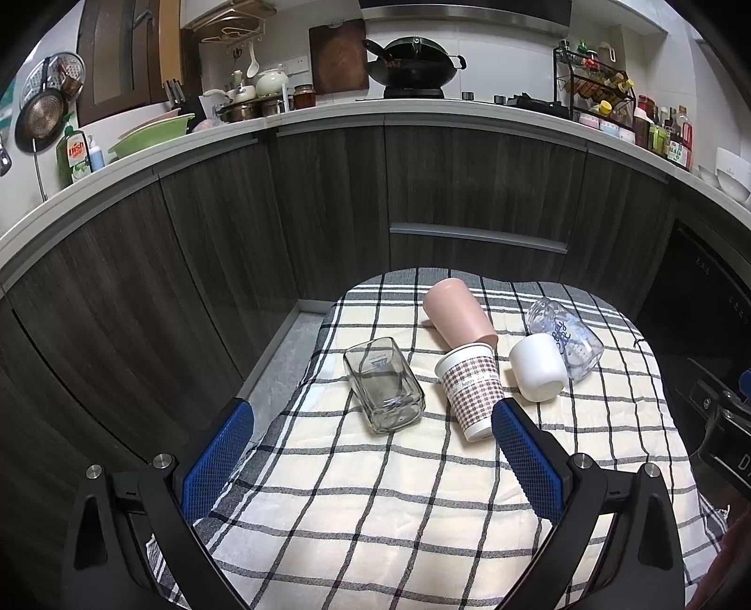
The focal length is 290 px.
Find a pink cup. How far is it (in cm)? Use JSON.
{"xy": [449, 303], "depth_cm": 37.8}
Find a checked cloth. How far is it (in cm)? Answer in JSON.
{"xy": [332, 513], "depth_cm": 23.2}
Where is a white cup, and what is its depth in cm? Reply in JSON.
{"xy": [538, 365], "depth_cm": 29.3}
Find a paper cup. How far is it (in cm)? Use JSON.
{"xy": [468, 371], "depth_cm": 29.1}
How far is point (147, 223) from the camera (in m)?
0.43
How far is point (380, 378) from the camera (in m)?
0.29
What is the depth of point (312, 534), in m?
0.21
